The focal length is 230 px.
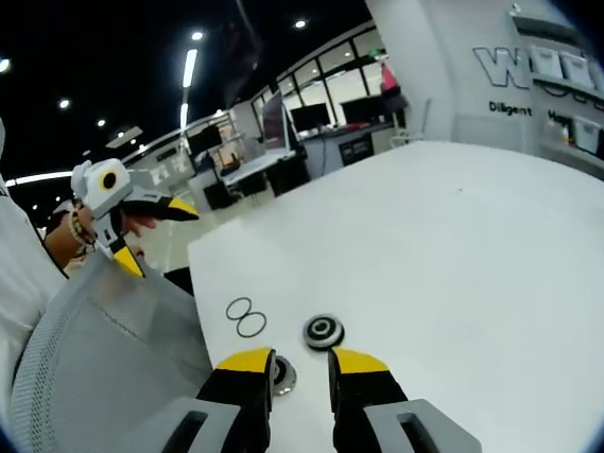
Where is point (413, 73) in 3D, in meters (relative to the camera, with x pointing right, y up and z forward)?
(1.112, 1.561, 1.668)

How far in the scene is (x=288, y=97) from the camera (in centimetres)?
463.7

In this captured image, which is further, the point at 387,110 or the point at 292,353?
the point at 387,110

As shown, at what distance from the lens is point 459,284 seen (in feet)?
0.72

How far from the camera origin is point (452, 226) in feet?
1.07

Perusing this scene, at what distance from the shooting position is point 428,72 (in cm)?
151.5

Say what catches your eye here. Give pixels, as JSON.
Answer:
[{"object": "rings", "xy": [245, 318]}]

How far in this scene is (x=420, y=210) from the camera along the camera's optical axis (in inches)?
15.79

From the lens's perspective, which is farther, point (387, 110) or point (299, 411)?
point (387, 110)

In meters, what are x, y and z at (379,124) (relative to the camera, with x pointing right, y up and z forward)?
(0.852, 1.138, 2.201)

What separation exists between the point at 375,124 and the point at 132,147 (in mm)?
5584

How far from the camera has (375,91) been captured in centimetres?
291.1

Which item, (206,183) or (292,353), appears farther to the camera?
(206,183)

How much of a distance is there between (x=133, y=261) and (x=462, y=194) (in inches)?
23.58

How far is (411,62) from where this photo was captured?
159.7 cm

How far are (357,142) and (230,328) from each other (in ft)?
7.43

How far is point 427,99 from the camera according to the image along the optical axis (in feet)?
5.34

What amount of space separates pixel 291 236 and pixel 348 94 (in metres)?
3.81
